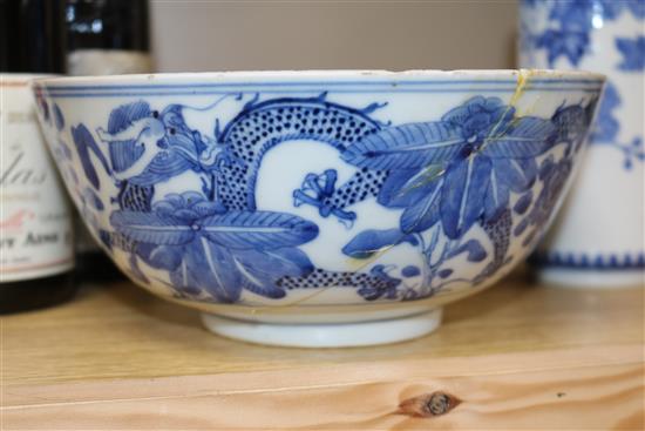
- Give me the depth of the blue and white porcelain bowl. Measure in mm.
- 595 mm.
- Give me the direct distance from the bowl rim near <313, 78> to the blue and white porcelain bowl near <319, 188>. Measure in mm.
- 49 mm.
- Depth estimate for the bowl rim, please. Measure in mm.
- 579 mm.
- What depth does the camera see the bowl foot ring at (mm)?
- 657 mm.
- The bowl foot ring near <326, 331> from pixel <225, 94>, distance (mm)?
- 137 mm.
